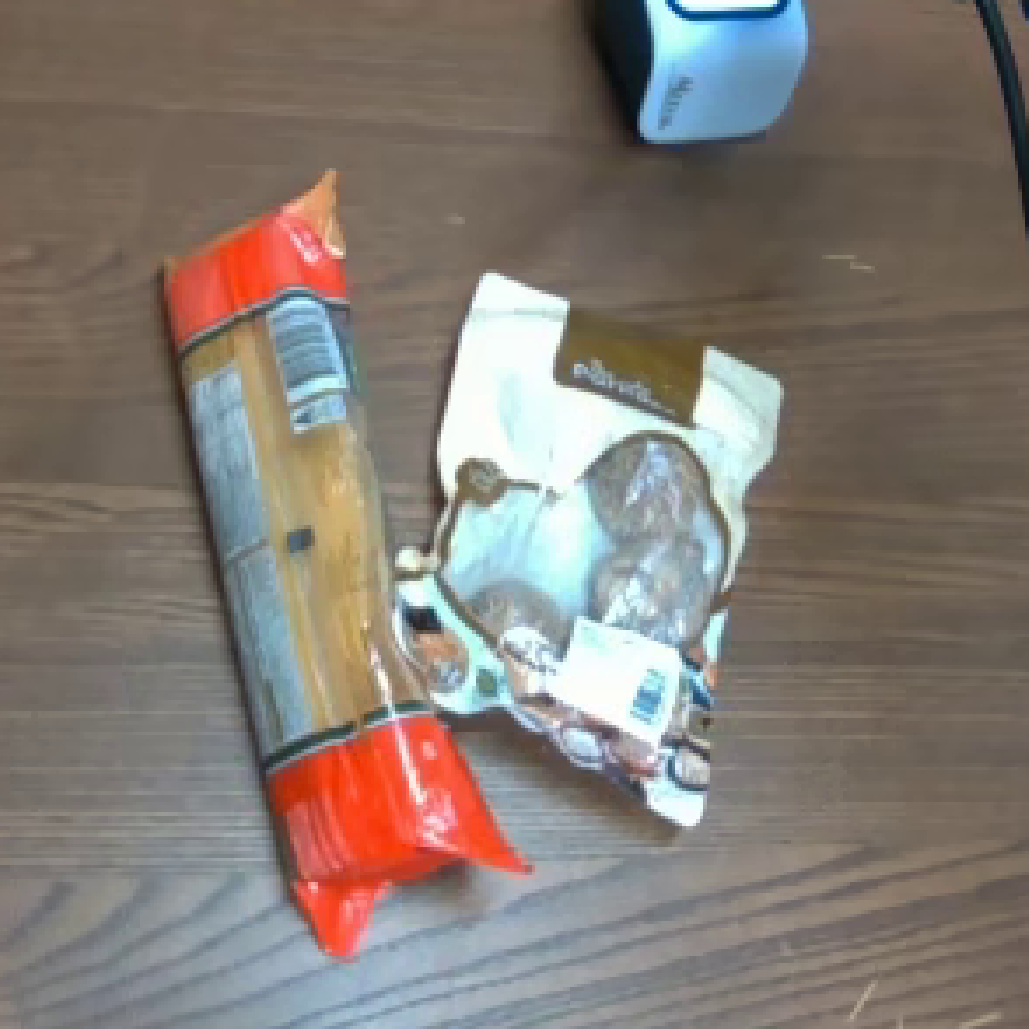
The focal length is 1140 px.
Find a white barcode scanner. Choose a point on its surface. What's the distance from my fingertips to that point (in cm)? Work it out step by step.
Where the fingertips would meet: pixel (451, 954), depth ≈ 9.5 cm
White barcode scanner: pixel (705, 22), depth ≈ 56.3 cm
Ahead = object depth − fingertip depth = 56.3 − 9.5 = 46.8 cm
Right of the fingertips ≈ 12.2 cm
Down from the fingertips ≈ -29.7 cm
Distance = √(ahead² + right² + down²) = √(46.8² + 12.2² + (-29.7)²) = 56.8 cm
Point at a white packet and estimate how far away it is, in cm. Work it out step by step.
Pixel: (610, 421)
Edge pixels: (445, 508), (727, 589)
Apparent size = √((727 − 445)² + (589 − 508)²) = 293 px
Physical size ≈ 12.6 cm
Depth = focal length × physical size ÷ apparent size = 1140 × 12.6 ÷ 293 = 49.0 cm
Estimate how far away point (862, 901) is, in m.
0.46
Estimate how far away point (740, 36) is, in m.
0.57
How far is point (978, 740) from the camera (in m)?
0.50
